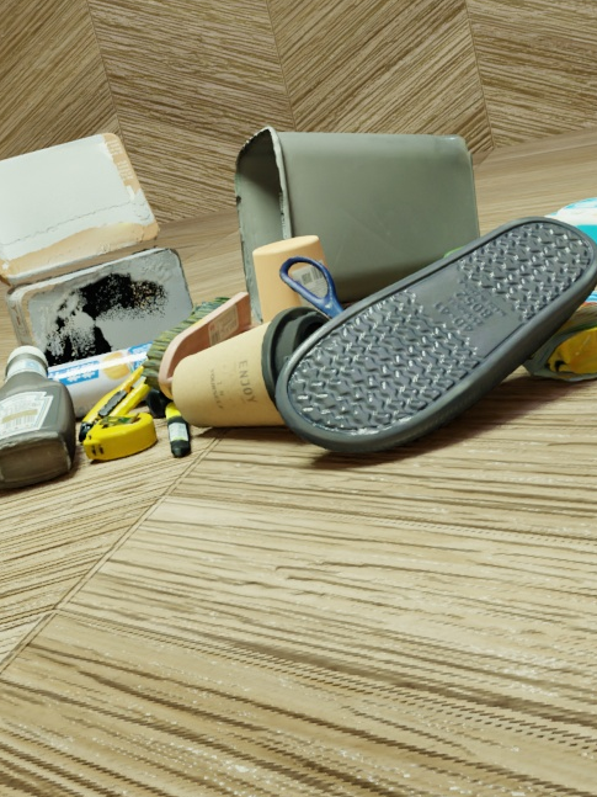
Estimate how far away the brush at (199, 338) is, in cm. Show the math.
Edges: (146, 382), (247, 293)
Physical size across the line of sight: about 11.8 cm
Size in pixels = sqrt((247 - 146)^2 + (382 - 293)^2) = 135 px
Focal length: about 1130 px
Depth = focal length * physical size / size in pixels = 1130 * 11.8 / 135 = 98.8 cm
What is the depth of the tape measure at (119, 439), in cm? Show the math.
Edges: (81, 445), (155, 429)
Physical size across the line of sight: about 6.2 cm
Size in pixels = sqrt((155 - 81)^2 + (445 - 429)^2) = 76 px
Depth = focal length * physical size / size in pixels = 1130 * 6.2 / 76 = 92.2 cm
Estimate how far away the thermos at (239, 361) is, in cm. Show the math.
Edges: (172, 395), (327, 320)
Physical size across the line of sight: about 13.3 cm
Size in pixels = sqrt((327 - 172)^2 + (395 - 320)^2) = 172 px
Depth = focal length * physical size / size in pixels = 1130 * 13.3 / 172 = 87.4 cm
